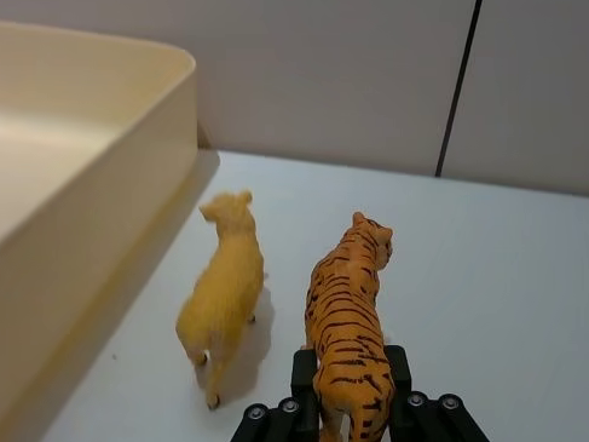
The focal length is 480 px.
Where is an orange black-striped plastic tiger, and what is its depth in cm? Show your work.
Location: (351, 292)
Opposite edges: (306, 337), (382, 336)
Size in the image = sqrt((382 - 306)**2 + (337 - 336)**2) = 76 px
Real size ~ 2.6 cm
Depth = focal length * real size / size in the image = 480 * 2.6 / 76 = 16.4 cm
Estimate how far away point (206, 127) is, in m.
0.392
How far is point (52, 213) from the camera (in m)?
0.189
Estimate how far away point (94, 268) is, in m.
0.238
